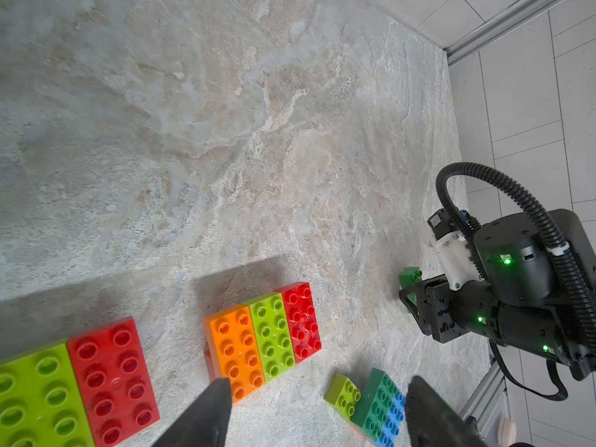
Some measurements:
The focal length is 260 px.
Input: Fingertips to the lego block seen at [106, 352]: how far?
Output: 136 mm
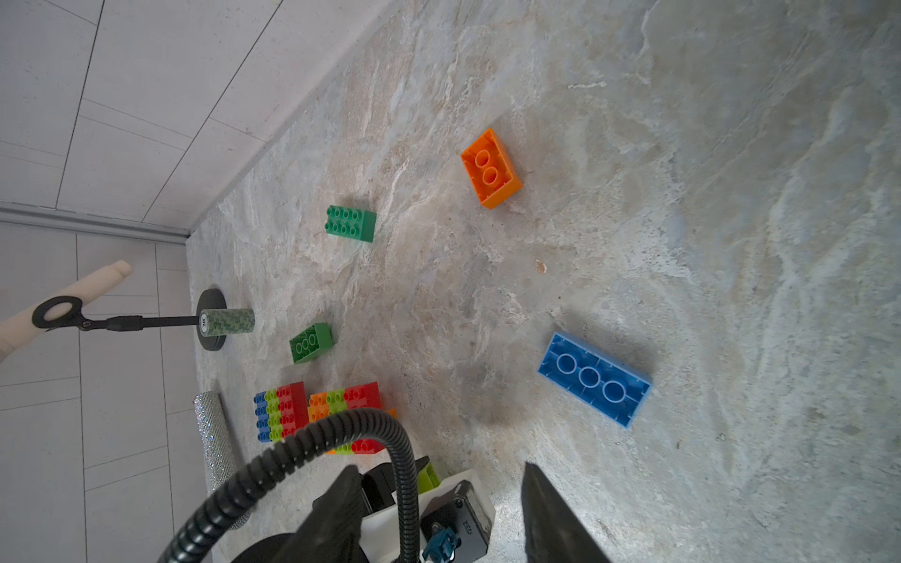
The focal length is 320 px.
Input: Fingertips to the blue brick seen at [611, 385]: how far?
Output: 160 mm
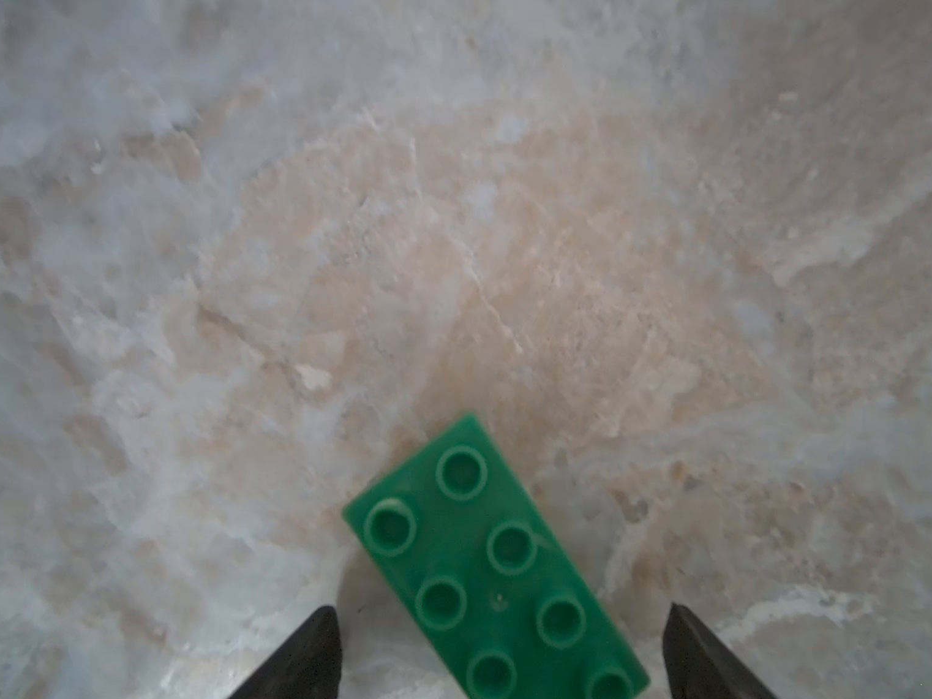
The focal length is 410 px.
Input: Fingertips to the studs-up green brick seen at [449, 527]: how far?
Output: 29 mm
